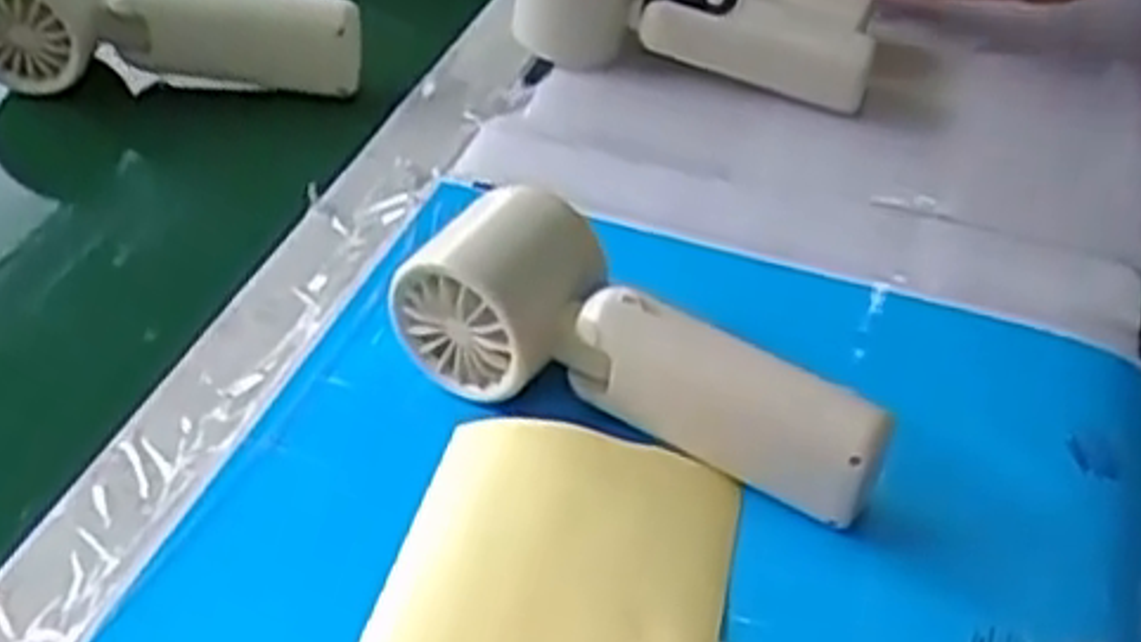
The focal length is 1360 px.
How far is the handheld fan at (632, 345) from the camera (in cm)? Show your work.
Edge pixels: (426, 242), (851, 523)
Actual size ≈ 16.4 cm
Size in the image = √((851 − 426)² + (523 − 242)²) = 509 px
Depth = focal length × actual size / size in the image = 1360 × 16.4 / 509 = 43.8 cm
